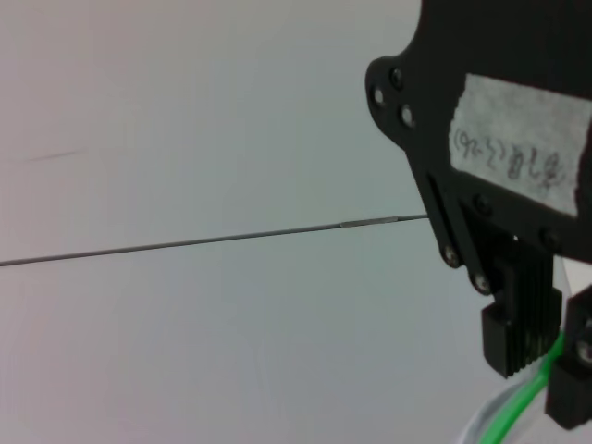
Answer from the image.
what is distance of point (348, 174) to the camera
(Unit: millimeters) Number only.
454
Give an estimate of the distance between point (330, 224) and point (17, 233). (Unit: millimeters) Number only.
251
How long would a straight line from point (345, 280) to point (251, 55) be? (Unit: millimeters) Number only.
205
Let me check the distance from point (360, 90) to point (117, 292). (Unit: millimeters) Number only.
254
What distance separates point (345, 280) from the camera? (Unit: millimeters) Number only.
438
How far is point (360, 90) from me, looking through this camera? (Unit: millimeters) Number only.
465
